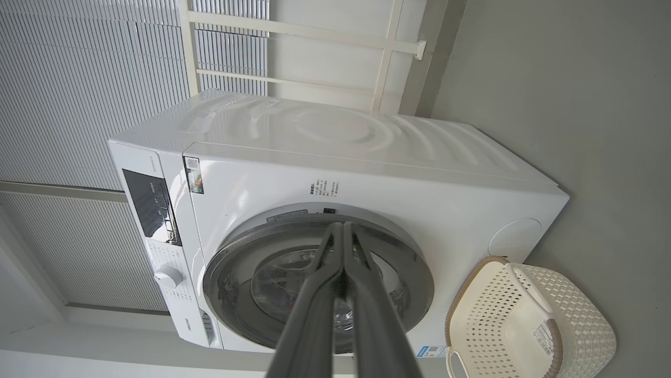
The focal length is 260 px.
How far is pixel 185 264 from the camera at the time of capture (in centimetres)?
54.9

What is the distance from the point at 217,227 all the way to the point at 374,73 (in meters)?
1.199

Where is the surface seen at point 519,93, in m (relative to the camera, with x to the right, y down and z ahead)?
(0.488, -0.306, 0.658)

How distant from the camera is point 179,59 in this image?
4.246 feet

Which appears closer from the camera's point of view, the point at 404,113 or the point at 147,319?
the point at 404,113

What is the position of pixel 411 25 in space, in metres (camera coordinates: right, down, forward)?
(0.380, -0.897, 1.230)

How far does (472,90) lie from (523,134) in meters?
0.330

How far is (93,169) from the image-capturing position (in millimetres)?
1615

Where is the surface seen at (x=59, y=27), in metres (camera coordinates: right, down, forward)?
(-1.363, -0.910, 1.179)

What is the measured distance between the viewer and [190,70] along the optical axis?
1.267 m

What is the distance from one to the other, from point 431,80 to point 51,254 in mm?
2935

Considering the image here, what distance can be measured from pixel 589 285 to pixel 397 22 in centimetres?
119.9

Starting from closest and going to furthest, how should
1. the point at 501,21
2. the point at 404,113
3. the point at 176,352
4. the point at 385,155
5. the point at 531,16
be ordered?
the point at 385,155 < the point at 531,16 < the point at 501,21 < the point at 404,113 < the point at 176,352

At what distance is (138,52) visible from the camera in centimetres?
126.7

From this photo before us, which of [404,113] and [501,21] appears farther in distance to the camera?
[404,113]

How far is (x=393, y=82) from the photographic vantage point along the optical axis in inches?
52.72

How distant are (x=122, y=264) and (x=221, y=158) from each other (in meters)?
2.251

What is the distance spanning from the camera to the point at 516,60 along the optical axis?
677 millimetres

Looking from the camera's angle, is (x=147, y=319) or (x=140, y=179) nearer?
(x=140, y=179)

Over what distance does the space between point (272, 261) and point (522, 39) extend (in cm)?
84.9

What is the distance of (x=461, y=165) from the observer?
1.724ft

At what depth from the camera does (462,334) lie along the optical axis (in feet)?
2.085

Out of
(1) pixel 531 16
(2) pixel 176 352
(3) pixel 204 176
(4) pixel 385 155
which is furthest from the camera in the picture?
(2) pixel 176 352
